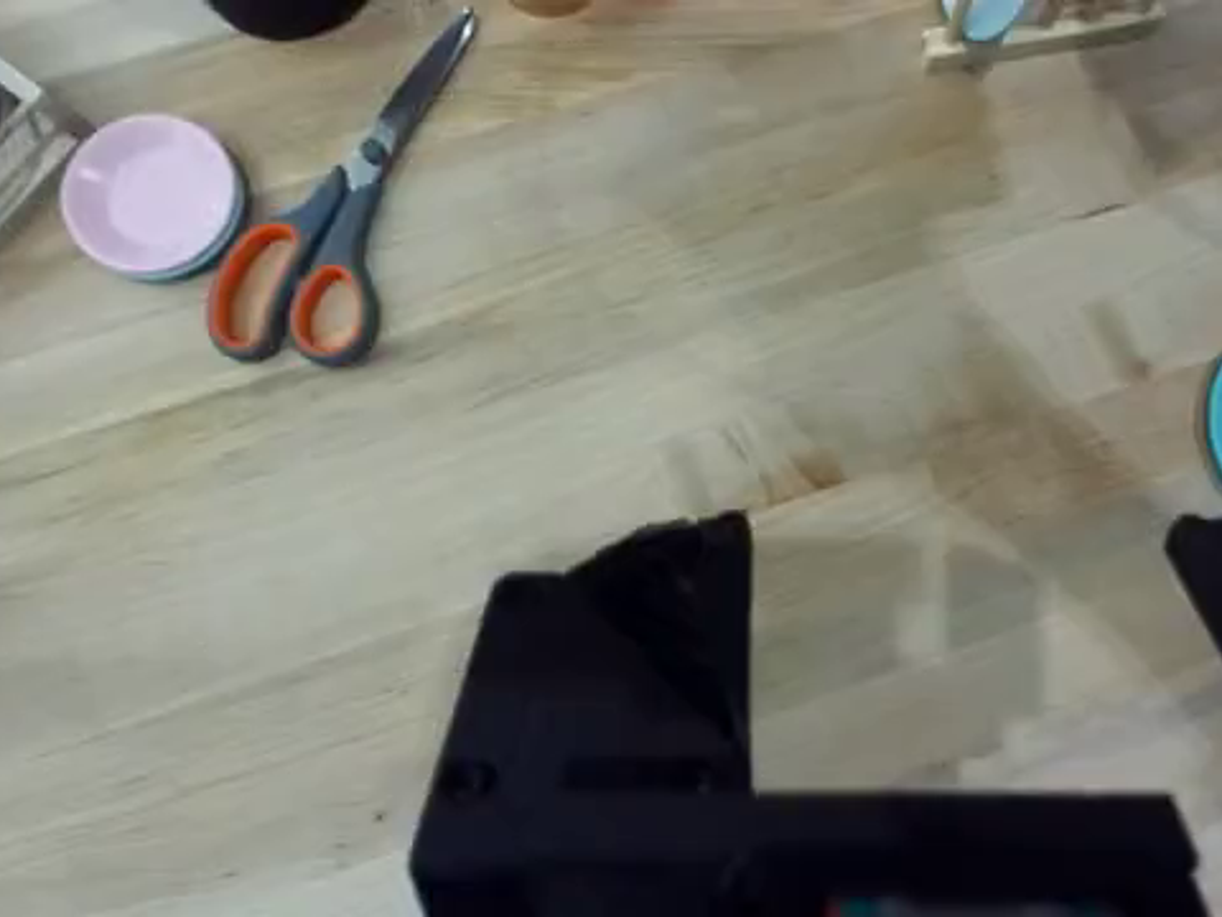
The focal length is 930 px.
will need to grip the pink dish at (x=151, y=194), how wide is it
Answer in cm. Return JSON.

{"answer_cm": 8.5}

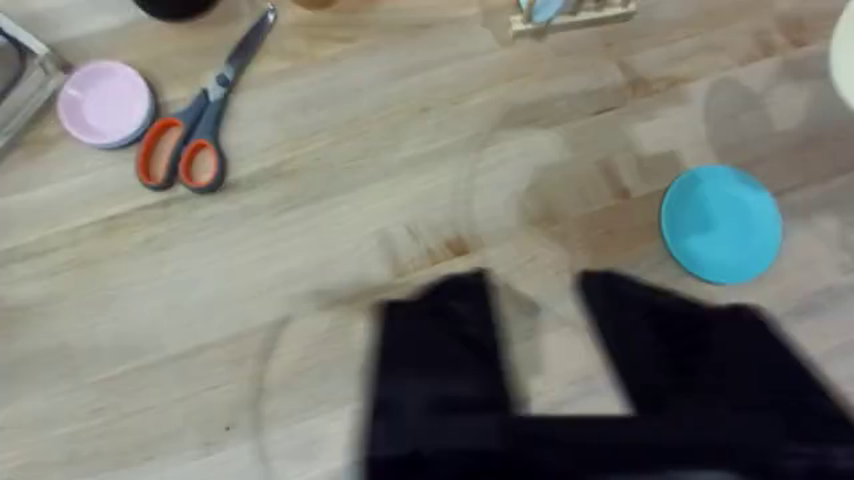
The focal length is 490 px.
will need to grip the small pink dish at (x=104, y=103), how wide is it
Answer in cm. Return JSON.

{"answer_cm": 8.6}

